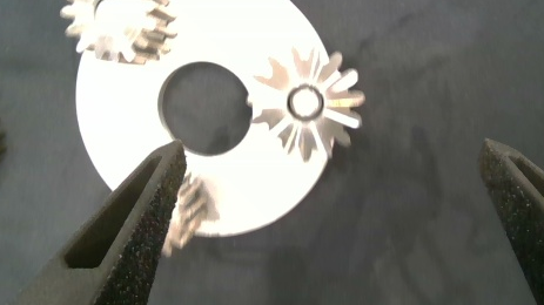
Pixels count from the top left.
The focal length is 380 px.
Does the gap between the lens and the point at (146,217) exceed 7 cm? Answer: yep
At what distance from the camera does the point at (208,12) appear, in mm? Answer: 192 mm
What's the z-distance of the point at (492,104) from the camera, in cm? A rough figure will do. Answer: 19 cm
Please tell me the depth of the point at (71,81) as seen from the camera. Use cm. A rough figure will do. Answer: 21 cm
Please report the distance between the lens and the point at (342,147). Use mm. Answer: 200 mm
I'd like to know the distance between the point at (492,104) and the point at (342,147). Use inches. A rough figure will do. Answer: 3 in
